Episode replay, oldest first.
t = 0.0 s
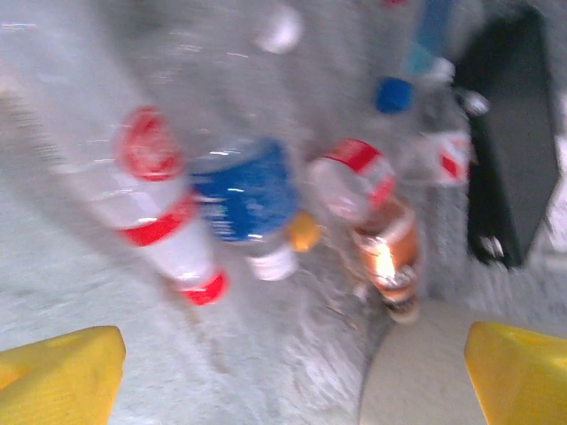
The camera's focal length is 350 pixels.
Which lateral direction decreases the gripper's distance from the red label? Left.
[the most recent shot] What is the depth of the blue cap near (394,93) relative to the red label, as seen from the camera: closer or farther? Farther.
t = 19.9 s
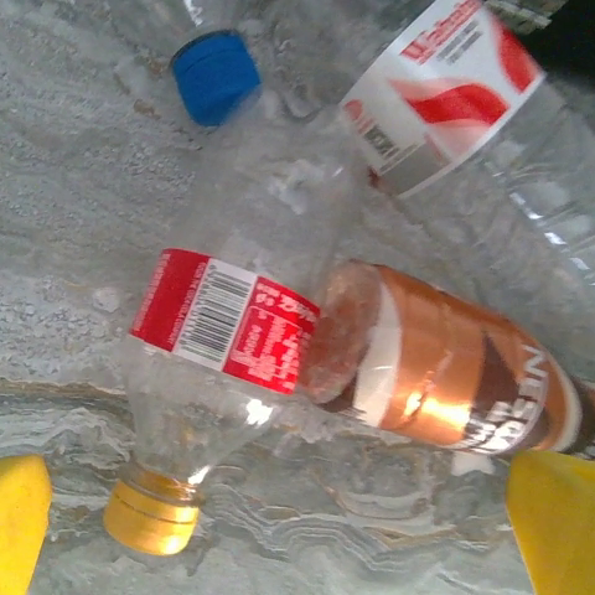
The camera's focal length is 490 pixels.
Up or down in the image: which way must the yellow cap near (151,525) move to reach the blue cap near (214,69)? Up.
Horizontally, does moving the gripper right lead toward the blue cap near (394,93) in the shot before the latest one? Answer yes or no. Yes.
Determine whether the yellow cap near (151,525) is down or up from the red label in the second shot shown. Down.
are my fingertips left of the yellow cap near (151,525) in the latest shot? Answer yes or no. No.
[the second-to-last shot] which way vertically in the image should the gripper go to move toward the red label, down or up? Up.
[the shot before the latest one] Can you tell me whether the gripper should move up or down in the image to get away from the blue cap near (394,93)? Down.
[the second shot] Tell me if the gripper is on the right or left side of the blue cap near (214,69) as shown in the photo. Right.
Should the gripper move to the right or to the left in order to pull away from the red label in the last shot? Right.
